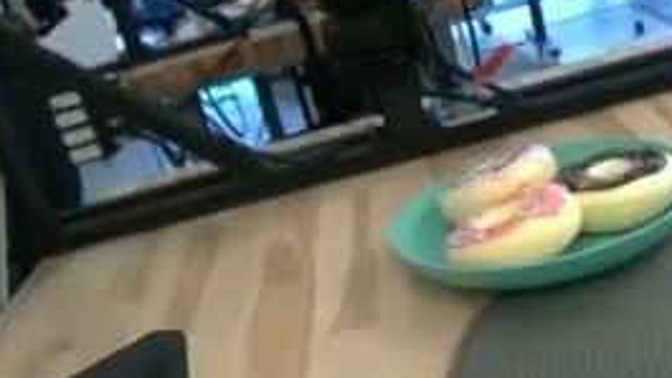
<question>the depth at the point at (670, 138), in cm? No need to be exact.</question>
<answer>The point at (670, 138) sits about 63 centimetres away.</answer>
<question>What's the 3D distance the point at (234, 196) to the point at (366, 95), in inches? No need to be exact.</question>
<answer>The distance is about 6 inches.</answer>
